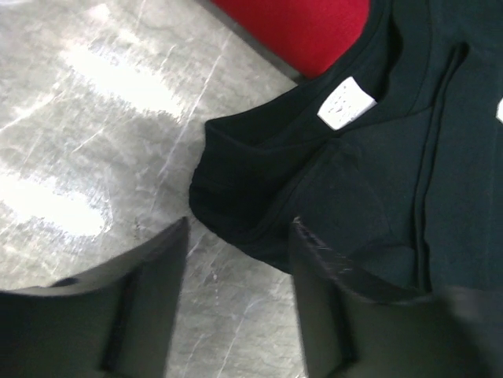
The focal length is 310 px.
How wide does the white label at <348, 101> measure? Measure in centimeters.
~3.0 centimeters

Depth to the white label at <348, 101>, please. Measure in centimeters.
~18.6 centimeters

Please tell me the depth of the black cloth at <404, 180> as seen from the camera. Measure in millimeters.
~203 millimeters

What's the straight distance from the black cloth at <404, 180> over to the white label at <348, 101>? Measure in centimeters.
~6.5 centimeters

